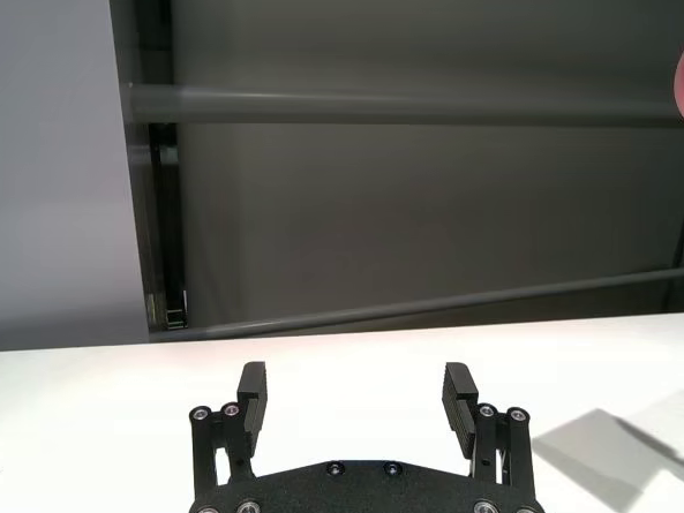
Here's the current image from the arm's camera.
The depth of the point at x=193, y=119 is 58.0 cm.
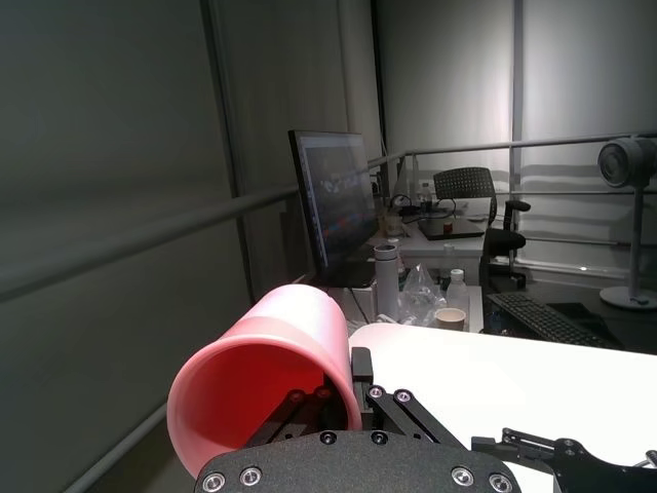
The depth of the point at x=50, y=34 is 78.4 cm.
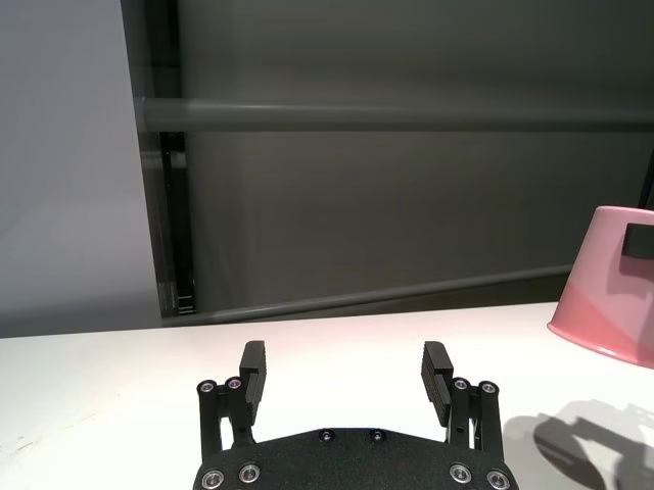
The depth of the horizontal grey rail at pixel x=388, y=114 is 66.4 cm.
